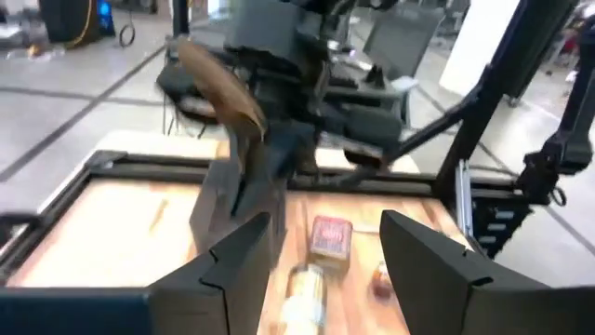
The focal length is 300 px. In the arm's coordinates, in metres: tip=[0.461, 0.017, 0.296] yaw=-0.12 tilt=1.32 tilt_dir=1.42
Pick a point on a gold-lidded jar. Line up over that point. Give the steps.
Gold-lidded jar: at (304, 305)
Where the gripper would land: below the picture
Error right in the picture ≈ 0.027 m
Error up in the picture ≈ 0.127 m
Picture right, in the arm's axes = (cos(yaw), sin(yaw)) = (cos(-0.12), sin(-0.12)) = (0.993, -0.120)
Picture up, in the arm's axes = (-sin(yaw), cos(yaw)) = (0.120, 0.993)
Move = error right · picture right + error up · picture up = 0.027 · (0.993, -0.120) + 0.127 · (0.120, 0.993) = (0.042, 0.123) m
New position = tip + move = (0.461, 0.017) + (0.042, 0.123) = (0.503, 0.140) m
Distance to move = √(0.042² + 0.123²) = 0.130 m
Lined up before the move (within 0.02 m)? 0.130 ≥ 0.02, so no
